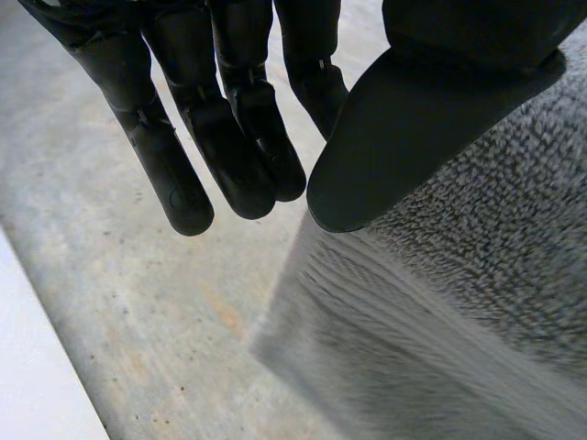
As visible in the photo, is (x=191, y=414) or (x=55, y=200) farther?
(x=55, y=200)

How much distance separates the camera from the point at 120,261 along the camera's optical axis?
586 mm

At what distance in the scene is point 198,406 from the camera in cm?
47.6

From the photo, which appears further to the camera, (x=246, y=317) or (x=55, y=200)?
(x=55, y=200)

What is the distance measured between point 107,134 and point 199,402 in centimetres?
53.5

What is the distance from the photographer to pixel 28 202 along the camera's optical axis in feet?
2.22

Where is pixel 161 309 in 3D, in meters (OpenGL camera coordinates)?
(-0.199, -0.130, -0.539)

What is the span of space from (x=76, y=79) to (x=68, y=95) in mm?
48

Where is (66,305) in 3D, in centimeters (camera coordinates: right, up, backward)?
(-36.5, -13.3, -57.1)

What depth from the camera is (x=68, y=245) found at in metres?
0.62

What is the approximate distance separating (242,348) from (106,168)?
434mm

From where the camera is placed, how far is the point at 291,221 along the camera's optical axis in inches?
21.78

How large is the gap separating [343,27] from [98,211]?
1.868 ft

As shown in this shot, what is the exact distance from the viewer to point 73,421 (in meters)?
0.45

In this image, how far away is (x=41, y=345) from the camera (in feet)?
1.66

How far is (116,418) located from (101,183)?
39.8 centimetres

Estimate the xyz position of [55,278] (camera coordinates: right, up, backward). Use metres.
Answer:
(-0.398, -0.092, -0.595)

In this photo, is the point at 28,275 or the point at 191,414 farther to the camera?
the point at 28,275

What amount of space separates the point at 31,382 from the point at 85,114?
20.88 inches

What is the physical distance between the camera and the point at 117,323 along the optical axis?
54.4 cm

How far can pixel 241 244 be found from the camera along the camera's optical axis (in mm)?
555
